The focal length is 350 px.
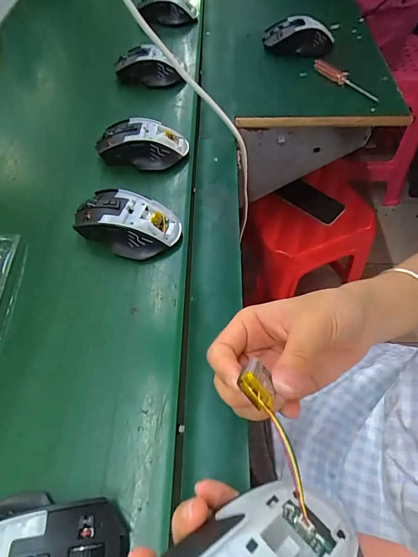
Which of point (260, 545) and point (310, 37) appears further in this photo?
point (310, 37)

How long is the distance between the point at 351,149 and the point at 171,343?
0.437 metres

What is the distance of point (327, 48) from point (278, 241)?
385 millimetres

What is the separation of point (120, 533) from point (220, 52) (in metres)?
0.667

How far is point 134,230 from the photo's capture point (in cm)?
36.0

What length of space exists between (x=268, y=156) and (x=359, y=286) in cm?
36.8

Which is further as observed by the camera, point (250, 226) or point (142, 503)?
point (250, 226)

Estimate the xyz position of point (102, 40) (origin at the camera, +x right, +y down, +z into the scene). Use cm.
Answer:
(-34.5, -77.4, 114.2)

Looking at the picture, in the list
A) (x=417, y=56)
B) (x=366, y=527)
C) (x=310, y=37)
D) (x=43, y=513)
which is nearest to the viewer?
(x=43, y=513)

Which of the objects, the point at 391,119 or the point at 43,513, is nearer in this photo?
the point at 43,513

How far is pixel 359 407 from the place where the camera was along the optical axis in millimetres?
409

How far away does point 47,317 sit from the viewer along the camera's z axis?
1.128ft

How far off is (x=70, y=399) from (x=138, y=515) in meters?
0.107

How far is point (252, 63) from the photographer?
1.846 ft

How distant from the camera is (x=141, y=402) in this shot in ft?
0.971

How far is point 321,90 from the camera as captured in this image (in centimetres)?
55.7

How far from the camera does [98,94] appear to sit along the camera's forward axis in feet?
4.630

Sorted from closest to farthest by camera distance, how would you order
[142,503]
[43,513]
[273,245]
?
[43,513] → [142,503] → [273,245]

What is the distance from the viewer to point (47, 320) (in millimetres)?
341

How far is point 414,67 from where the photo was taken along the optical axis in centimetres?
108.1

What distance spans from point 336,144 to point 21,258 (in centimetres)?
46.8

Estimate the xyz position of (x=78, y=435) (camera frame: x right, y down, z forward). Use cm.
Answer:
(-10.6, 12.7, 28.4)

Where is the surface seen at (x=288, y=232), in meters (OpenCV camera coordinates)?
(0.186, -0.107, 0.820)
